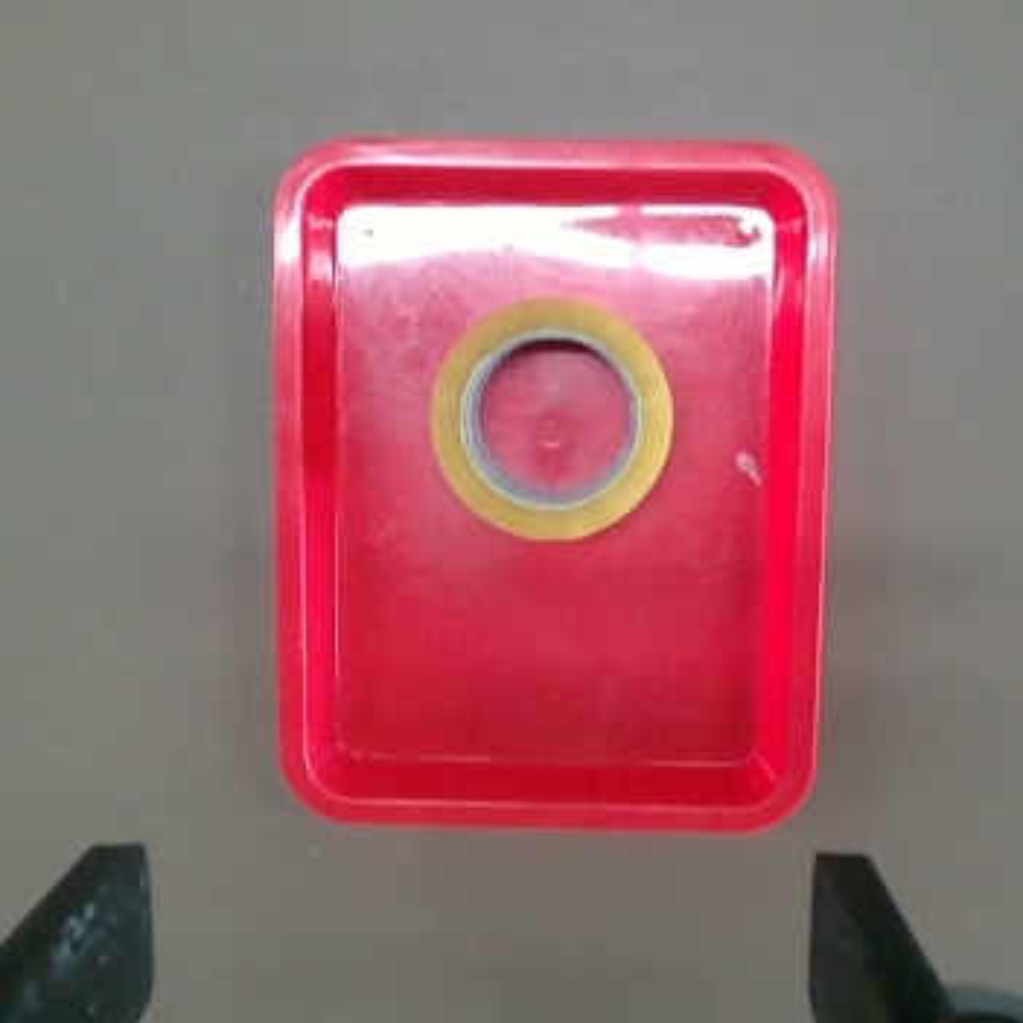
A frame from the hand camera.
### In the real world, how wide is the plain red tray at (479,671)? [m] Roughly is fine. Answer in JSON.
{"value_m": 0.27}

### What distance is there between the plain red tray at (479,671) and the tape at (543,517)? [m] Roughly is fine. Answer in JSON.
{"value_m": 0.10}

### In the real world, how wide is the tape at (543,517)? [m] Roughly is fine. Answer in JSON.
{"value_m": 0.12}

### Please tell me the depth of the tape at (543,517) as seen from the camera. [m] Roughly is fine. Answer in JSON.
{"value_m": 0.54}

### distance camera the plain red tray at (479,671)
[m] Roughly is fine. Answer in JSON.
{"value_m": 0.58}

